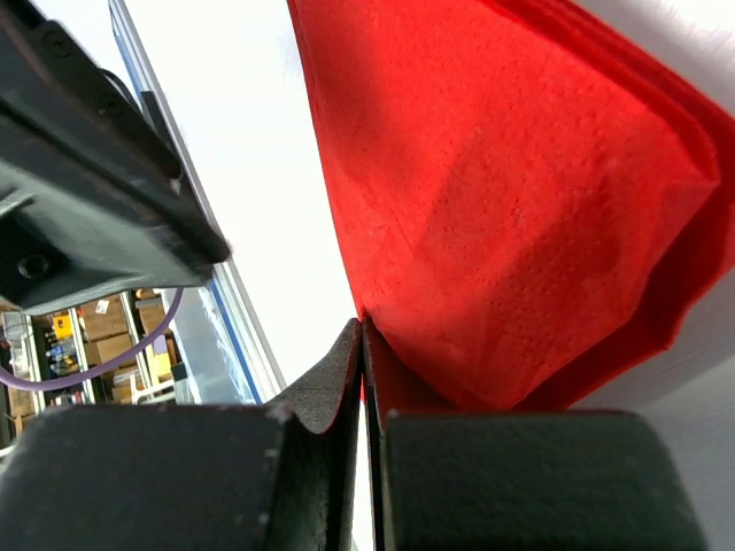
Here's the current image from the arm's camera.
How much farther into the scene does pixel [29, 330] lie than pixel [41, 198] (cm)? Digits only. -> 365.1
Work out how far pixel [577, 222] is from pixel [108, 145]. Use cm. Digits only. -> 7.7
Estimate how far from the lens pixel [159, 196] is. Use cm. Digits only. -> 6.9
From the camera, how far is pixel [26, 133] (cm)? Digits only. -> 7.1
